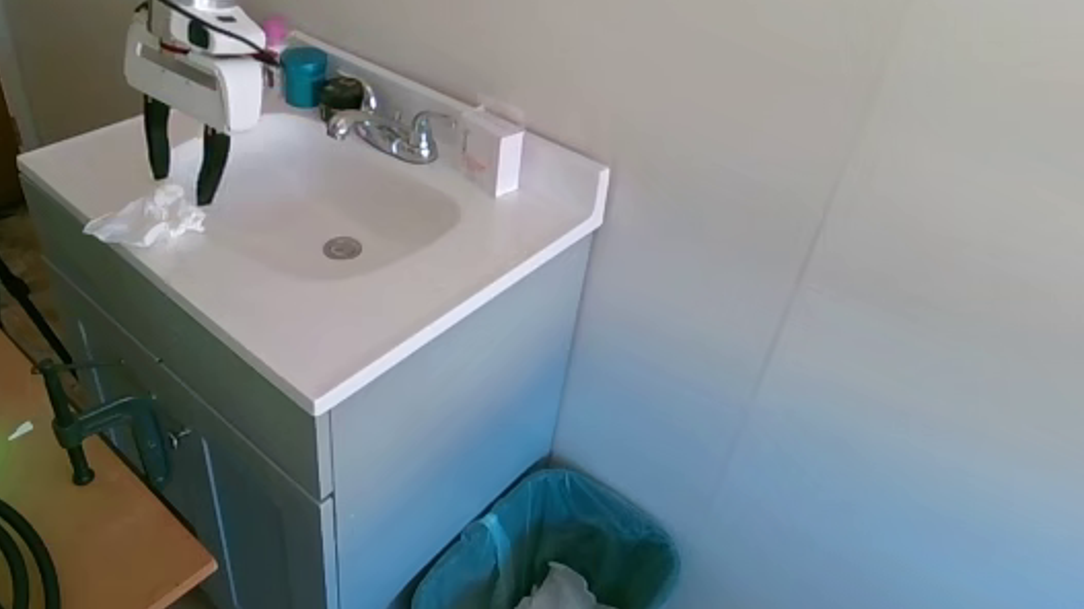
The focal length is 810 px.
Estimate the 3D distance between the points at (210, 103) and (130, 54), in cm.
14.9
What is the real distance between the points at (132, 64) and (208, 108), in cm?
14.2
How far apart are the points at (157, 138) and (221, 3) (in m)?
0.187
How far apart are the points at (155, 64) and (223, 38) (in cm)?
13.4
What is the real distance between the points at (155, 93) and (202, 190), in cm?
11.9
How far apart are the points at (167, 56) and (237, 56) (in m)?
0.104
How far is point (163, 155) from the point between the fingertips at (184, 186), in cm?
4.7
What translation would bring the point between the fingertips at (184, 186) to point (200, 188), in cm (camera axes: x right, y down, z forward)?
3.0, 0.5, -3.9
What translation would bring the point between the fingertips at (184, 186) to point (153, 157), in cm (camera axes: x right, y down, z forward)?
-3.8, -3.4, 0.8
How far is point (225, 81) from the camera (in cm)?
78.9
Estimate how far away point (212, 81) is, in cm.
81.4
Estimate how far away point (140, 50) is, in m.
0.885
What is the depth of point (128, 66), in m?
0.903
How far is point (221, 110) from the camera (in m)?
0.810
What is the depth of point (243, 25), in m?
0.808
